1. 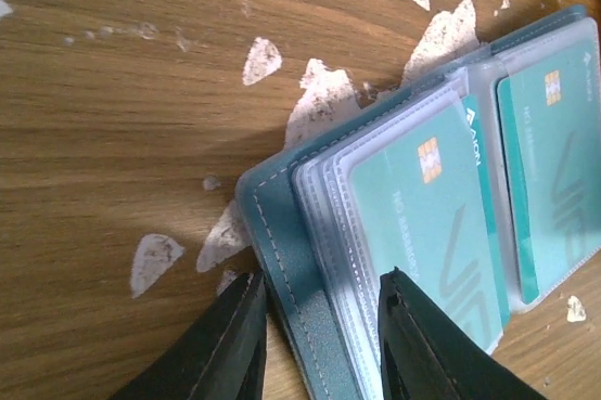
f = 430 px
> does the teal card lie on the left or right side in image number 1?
right
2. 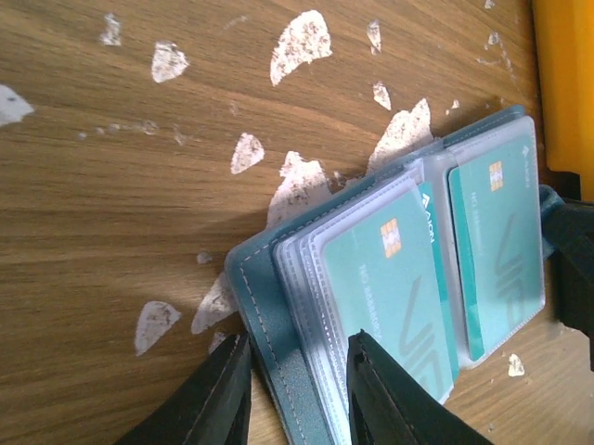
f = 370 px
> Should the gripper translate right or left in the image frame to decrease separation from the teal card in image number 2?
right
